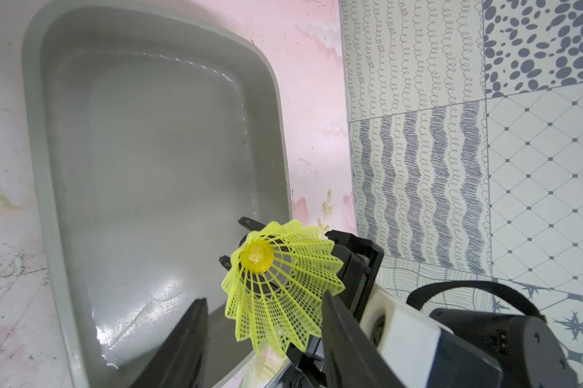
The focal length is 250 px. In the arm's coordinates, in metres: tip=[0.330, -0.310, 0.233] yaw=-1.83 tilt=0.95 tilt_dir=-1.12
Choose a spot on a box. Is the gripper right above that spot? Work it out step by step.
Box: at (31, 129)
Spot straight below the gripper: (107, 243)
Gap right in the image ≈ -0.062 m
Gap up in the image ≈ 0.083 m
Image right, in the arm's axes = (cos(yaw), sin(yaw)) = (cos(-1.83), sin(-1.83)) = (-0.256, -0.967)
Image up, in the arm's axes = (-sin(yaw), cos(yaw)) = (0.967, -0.256)
Move = gap right · image right + gap up · image up = -0.062 · (-0.256, -0.967) + 0.083 · (0.967, -0.256) = (0.096, 0.039) m
Target = tip + move = (0.330, -0.310) + (0.096, 0.039) = (0.426, -0.271) m
Length of the move = √(0.096² + 0.039²) = 0.104 m
Lined up (within 0.02 m)? 0.104 ≥ 0.02, so no
